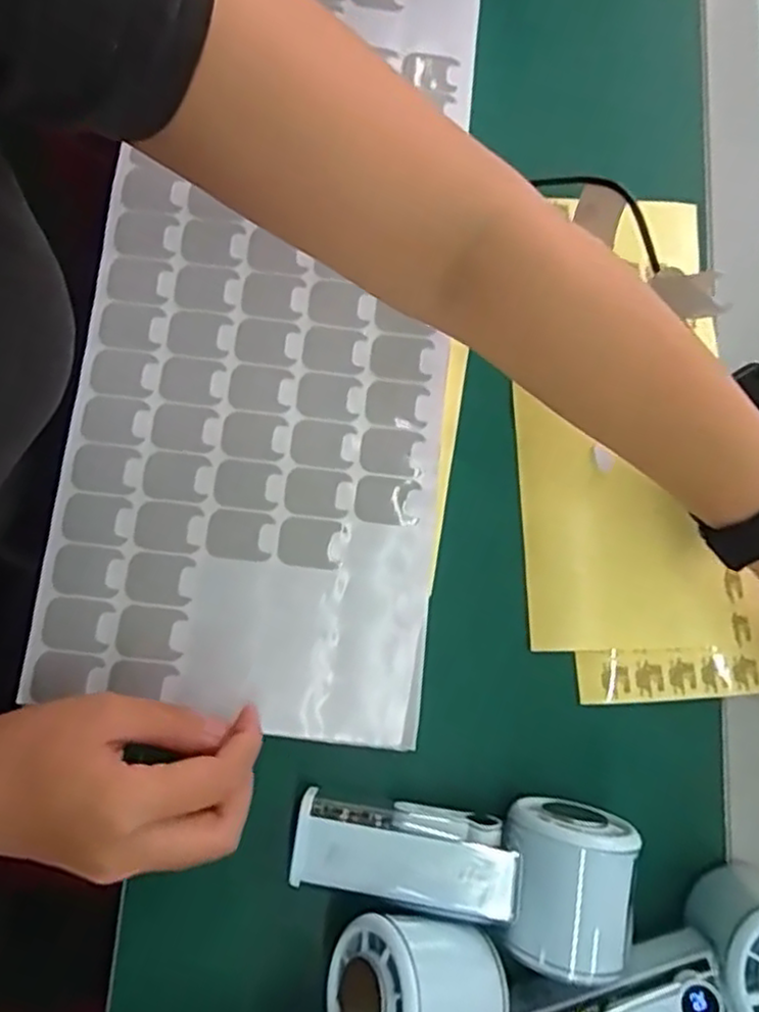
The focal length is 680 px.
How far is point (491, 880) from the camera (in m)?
0.29
